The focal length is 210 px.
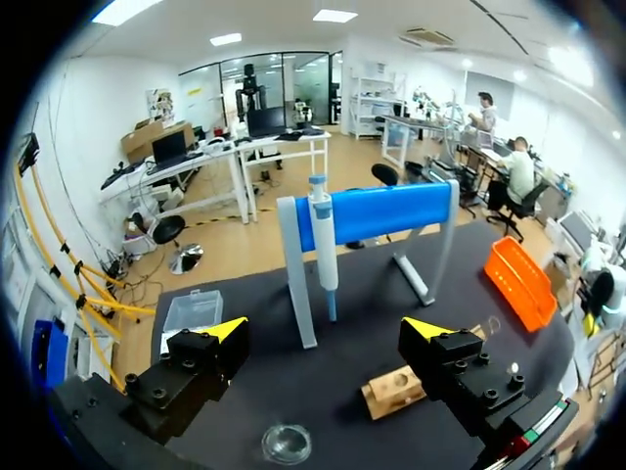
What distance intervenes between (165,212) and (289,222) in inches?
90.49

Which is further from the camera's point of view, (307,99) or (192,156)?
(307,99)

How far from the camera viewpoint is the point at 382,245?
22.49 inches

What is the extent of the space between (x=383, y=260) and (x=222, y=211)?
6.714ft

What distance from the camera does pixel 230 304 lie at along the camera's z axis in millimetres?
433

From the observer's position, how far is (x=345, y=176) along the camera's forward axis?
103.32 inches

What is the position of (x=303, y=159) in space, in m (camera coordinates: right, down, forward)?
(-0.312, -1.372, 3.110)

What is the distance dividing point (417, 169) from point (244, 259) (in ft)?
7.361

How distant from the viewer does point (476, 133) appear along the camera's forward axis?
72.74 inches

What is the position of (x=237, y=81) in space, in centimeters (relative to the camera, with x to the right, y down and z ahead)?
(-214.3, -406.8, 364.2)

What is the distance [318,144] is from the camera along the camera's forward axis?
12.330 ft

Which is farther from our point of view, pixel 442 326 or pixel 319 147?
pixel 319 147

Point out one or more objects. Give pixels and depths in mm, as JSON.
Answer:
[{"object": "pipette", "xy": [323, 240], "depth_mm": 238}, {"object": "blue stand", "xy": [381, 211], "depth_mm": 278}]

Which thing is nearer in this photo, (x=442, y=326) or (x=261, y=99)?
(x=442, y=326)

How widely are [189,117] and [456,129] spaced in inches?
226.93

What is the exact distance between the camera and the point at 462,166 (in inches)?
87.73

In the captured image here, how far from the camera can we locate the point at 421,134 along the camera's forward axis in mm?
4396

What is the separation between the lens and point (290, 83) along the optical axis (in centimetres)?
410.8
